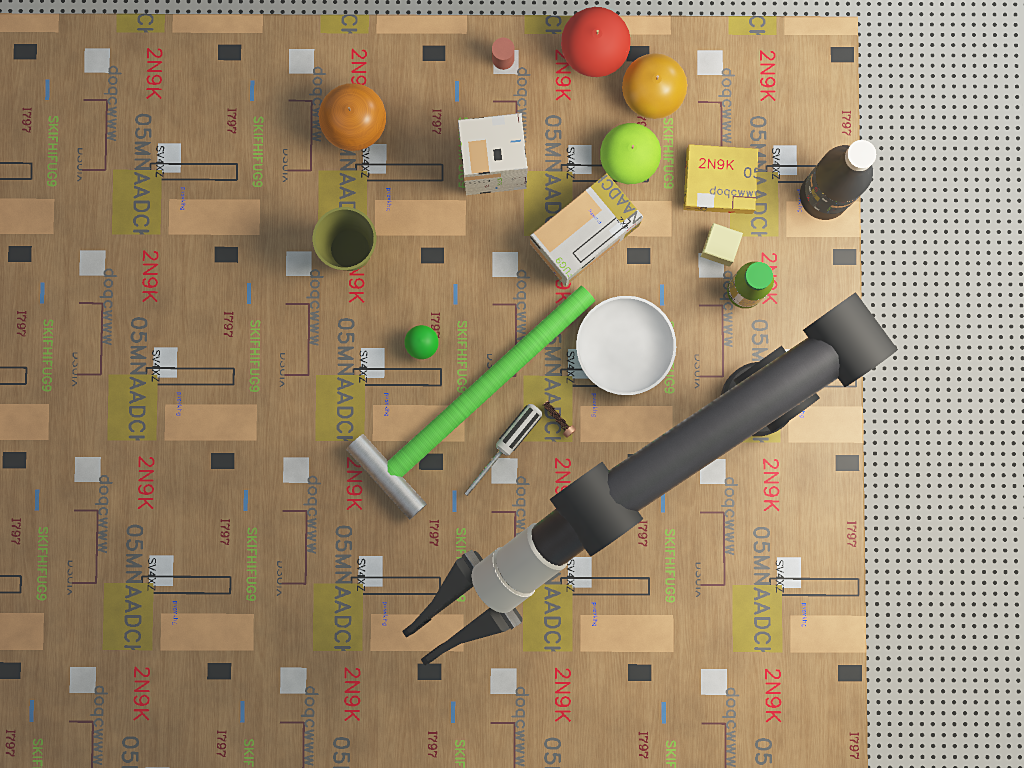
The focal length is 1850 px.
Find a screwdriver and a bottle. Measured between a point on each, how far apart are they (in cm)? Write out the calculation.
Screwdriver: at (511, 438), depth ≈ 214.5 cm
Bottle: at (750, 284), depth ≈ 205.8 cm
Offset across the image ≈ 31.7 cm
Depth offset = 214.5 − 205.8 = 8.7 cm
Straight-line distance = √(offset across the image² + depth offset²) = √(31.7² + 8.7²) = 32.9 cm
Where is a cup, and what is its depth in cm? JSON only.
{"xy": [344, 239], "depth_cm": 218.3}
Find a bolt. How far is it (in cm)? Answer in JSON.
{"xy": [559, 420], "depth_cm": 215.8}
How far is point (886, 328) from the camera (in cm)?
282.9
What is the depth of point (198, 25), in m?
2.209
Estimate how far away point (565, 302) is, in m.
2.159
